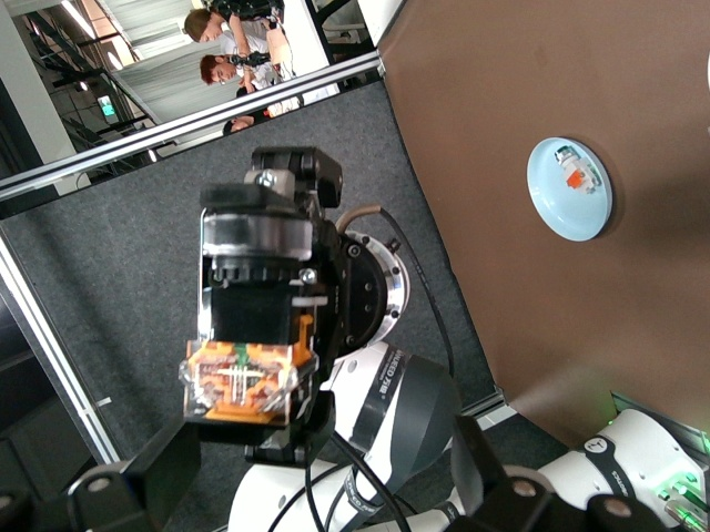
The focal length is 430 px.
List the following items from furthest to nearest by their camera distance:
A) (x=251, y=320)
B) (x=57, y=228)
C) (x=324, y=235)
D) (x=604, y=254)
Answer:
(x=57, y=228)
(x=604, y=254)
(x=324, y=235)
(x=251, y=320)

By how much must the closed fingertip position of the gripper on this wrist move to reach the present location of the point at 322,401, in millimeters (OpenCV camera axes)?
(-8, 13, 69)

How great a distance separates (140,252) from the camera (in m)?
1.291

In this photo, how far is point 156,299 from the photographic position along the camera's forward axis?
1.314 metres

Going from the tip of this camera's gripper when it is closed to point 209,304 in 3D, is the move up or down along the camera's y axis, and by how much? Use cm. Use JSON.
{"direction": "up", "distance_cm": 4.6}

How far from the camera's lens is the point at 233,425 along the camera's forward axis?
0.475ft

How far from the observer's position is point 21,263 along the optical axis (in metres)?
1.236

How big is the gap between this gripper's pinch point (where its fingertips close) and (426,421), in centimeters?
22.9

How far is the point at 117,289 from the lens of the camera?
1295 mm

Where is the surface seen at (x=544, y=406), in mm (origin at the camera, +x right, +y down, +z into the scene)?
(511, 379, 1171)

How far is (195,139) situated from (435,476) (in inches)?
49.63

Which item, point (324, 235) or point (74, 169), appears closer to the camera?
point (324, 235)

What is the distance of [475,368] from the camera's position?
1476 mm

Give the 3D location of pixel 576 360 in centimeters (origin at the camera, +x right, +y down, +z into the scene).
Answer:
(47.9, 20.4, 93.6)

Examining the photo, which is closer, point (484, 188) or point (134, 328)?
point (484, 188)

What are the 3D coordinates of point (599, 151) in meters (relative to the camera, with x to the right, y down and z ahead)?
(0.367, -0.177, 0.646)

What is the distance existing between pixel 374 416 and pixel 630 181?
1.695ft

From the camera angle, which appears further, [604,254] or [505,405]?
[505,405]

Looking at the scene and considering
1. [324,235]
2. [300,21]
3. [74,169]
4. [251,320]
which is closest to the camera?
[251,320]

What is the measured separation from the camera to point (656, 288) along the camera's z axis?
65.0 cm

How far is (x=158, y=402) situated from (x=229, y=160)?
79.4cm

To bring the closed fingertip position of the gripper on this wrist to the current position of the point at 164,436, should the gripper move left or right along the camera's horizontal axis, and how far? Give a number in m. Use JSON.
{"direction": "left", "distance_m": 0.048}

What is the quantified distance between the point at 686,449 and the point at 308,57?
2.088 meters

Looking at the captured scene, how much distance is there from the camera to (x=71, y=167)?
3.749ft

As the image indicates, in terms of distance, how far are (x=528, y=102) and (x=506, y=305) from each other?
0.564m

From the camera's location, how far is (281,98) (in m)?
1.238

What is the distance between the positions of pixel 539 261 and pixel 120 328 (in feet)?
3.944
